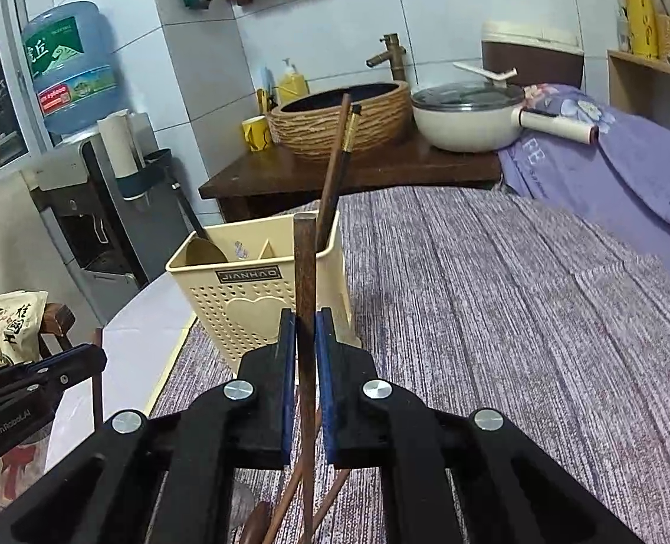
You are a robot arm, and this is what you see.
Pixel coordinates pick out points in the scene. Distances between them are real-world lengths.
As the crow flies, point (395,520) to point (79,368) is 19.9 cm.
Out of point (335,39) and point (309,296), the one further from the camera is point (335,39).
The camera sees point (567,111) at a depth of 57.8 cm.
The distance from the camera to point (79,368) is 17.0 cm.
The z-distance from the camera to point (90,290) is 107.2 cm.
